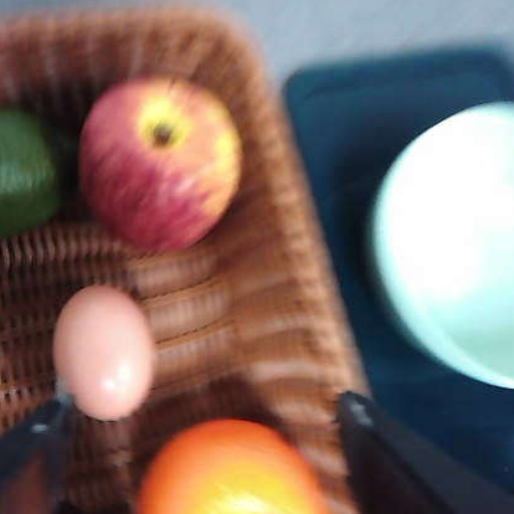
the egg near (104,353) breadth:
4.3 centimetres
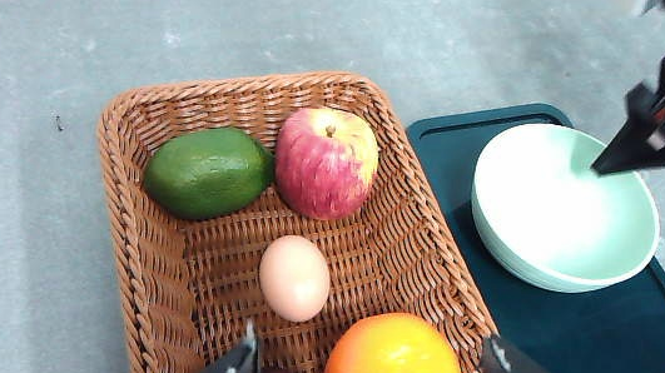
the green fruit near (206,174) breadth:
5.5 centimetres
